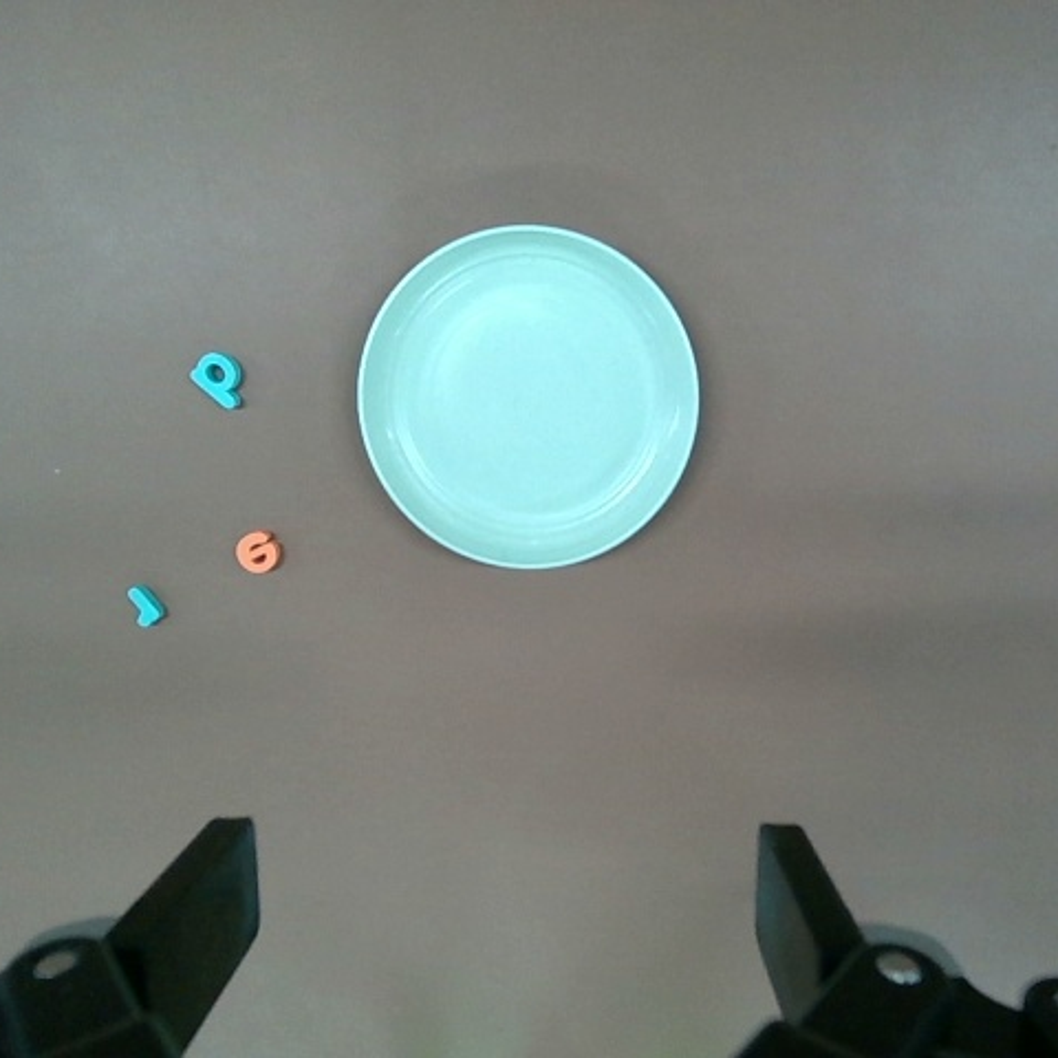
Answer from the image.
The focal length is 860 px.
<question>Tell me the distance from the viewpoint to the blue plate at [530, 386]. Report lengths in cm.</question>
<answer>51.4 cm.</answer>
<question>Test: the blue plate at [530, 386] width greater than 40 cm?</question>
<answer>no</answer>
